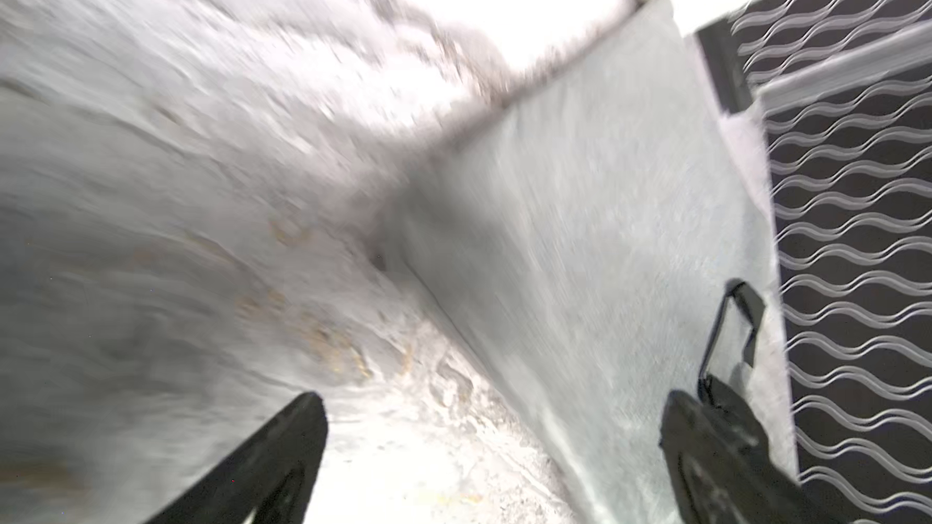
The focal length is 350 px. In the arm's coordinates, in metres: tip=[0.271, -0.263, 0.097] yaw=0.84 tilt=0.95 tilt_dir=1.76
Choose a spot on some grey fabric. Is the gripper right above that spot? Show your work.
Grey fabric: pixel (587, 224)
Spot straight below the gripper: (376, 379)
Gap right in the picture ≈ 0.108 m
Gap up in the picture ≈ 0.076 m
Picture right, in the arm's axes = (cos(yaw), sin(yaw)) = (cos(0.84), sin(0.84)) = (0.667, 0.745)
Picture up, in the arm's axes = (-sin(yaw), cos(yaw)) = (-0.745, 0.667)
Move = gap right × picture right + gap up × picture up = 0.108 × (0.667, 0.745) + 0.076 × (-0.745, 0.667) = (0.015, 0.131) m
Goal = tip + move = (0.271, -0.263) + (0.015, 0.131) = (0.286, -0.132) m
Length of the move = √(0.015² + 0.131²) = 0.132 m
Lined up (within 0.02 m)? 0.132 ≥ 0.02, so no
